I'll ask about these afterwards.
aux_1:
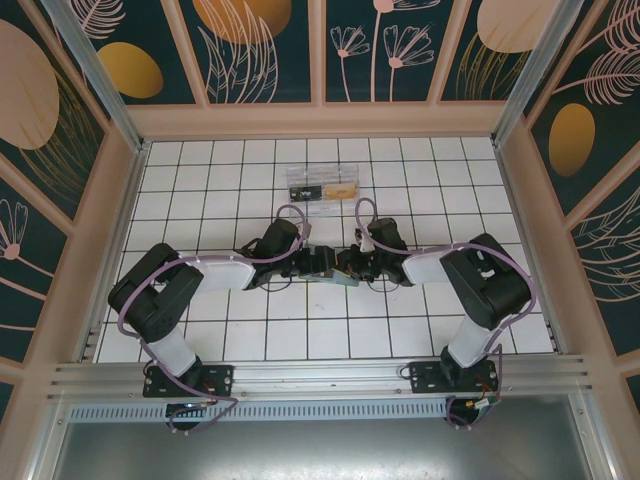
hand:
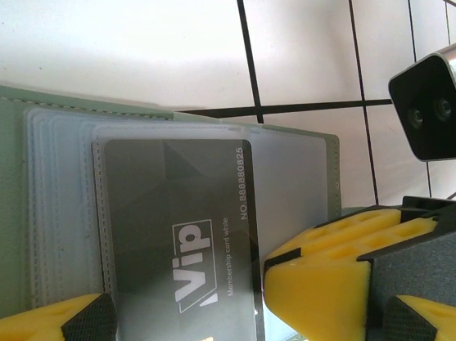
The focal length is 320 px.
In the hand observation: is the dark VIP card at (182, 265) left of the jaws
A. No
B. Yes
B.

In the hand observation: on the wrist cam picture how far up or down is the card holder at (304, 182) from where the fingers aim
6 millimeters up

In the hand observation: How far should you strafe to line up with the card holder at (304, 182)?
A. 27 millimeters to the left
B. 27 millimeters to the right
B.

